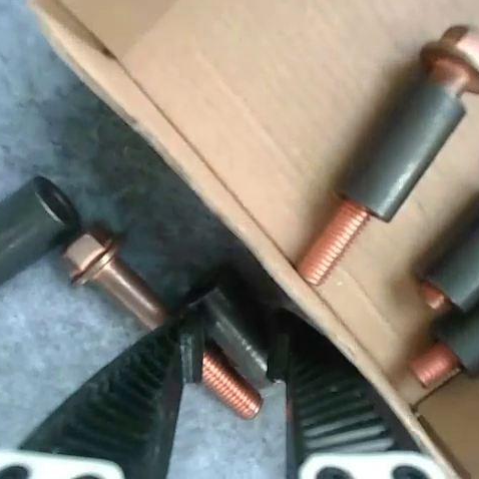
> What distance is there between the copper-headed bolt at (460, 62) and the cardboard box at (258, 93)? I need it in cm. Leave out the unit.
5.0
> Let's figure out how wide the copper bolt at (433, 368) is. I need it in cm. Leave out the unit.
1.3
